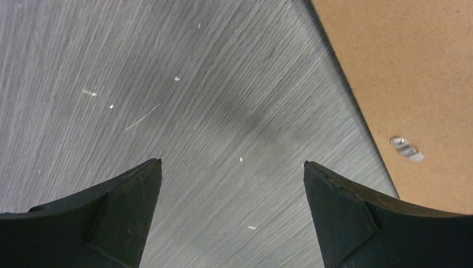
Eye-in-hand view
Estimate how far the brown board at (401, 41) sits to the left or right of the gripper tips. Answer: 3.5 inches to the right.
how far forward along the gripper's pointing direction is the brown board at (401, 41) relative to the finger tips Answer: 1.4 inches.
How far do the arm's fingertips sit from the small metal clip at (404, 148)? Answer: 4.4 inches.
